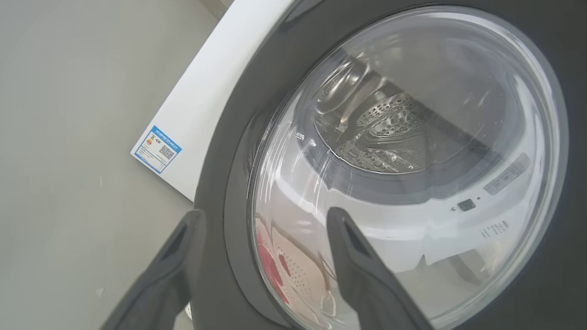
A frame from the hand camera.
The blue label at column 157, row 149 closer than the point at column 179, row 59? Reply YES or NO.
YES

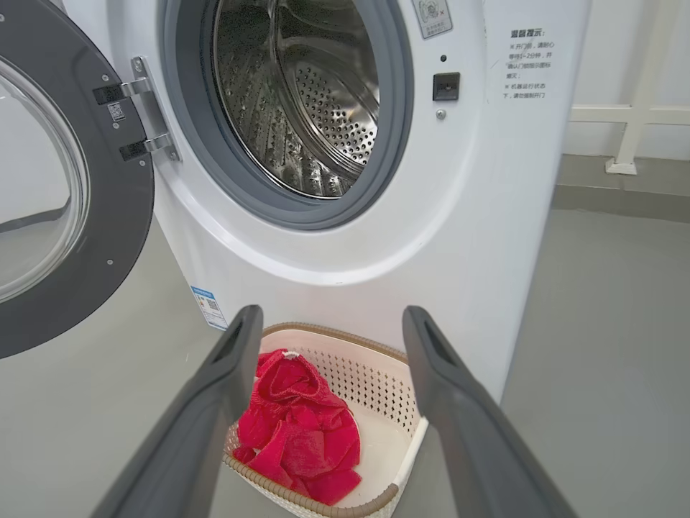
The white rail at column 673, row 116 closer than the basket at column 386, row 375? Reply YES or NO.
NO

